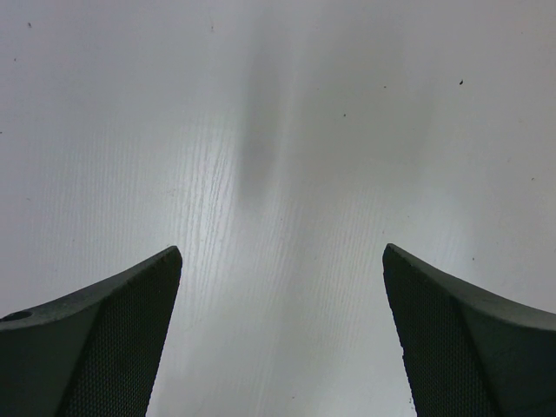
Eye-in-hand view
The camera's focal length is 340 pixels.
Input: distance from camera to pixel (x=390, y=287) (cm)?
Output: The depth is 13.8 cm.
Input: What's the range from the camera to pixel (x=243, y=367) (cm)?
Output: 32.6 cm.
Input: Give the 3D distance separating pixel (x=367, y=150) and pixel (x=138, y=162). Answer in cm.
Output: Looks like 19.1 cm.
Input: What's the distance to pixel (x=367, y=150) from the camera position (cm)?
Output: The camera is 28.7 cm from pixel (x=367, y=150).
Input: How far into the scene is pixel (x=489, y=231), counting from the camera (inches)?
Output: Maybe 12.1 in.
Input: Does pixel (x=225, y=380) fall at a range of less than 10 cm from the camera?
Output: nope
